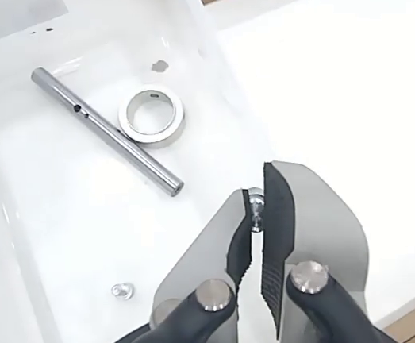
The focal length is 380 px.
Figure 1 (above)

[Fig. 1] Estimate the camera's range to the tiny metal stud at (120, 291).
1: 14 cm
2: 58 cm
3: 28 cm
3
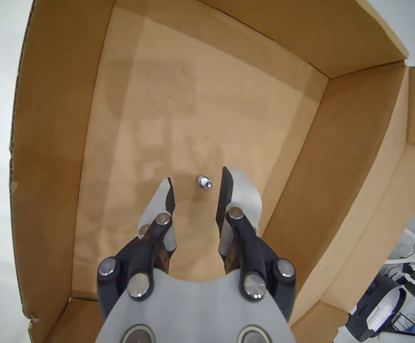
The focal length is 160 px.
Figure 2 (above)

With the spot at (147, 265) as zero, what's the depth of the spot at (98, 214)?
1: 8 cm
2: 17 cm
1
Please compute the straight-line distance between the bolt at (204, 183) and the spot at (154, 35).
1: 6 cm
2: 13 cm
2
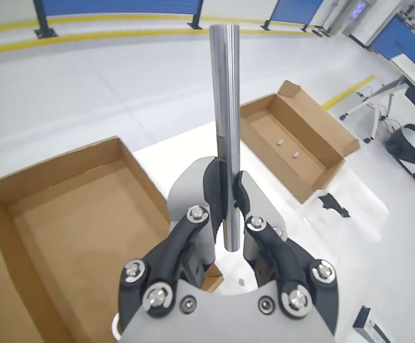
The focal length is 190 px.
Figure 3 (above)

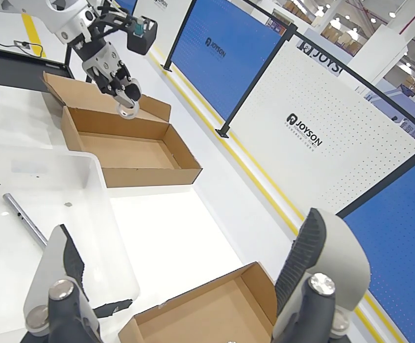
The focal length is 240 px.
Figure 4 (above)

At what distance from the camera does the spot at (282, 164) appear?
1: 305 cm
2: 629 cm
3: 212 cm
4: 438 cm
3
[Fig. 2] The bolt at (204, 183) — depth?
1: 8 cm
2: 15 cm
2
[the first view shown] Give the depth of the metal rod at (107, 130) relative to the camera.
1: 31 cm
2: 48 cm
1
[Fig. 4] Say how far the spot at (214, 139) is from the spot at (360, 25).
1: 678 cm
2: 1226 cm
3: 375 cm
3
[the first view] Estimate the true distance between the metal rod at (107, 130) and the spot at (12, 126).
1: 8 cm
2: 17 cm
1
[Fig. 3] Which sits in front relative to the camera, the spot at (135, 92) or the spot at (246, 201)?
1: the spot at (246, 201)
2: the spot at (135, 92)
1
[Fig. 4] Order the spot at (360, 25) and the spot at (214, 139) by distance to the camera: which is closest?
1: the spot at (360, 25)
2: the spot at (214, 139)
2
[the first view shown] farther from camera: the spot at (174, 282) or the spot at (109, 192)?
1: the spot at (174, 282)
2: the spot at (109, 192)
2
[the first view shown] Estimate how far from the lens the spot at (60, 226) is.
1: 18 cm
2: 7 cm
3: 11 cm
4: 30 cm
4
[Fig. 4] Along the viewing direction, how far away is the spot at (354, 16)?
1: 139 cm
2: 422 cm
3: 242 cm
2
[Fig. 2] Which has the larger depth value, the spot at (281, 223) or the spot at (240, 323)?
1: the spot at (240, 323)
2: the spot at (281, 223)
2
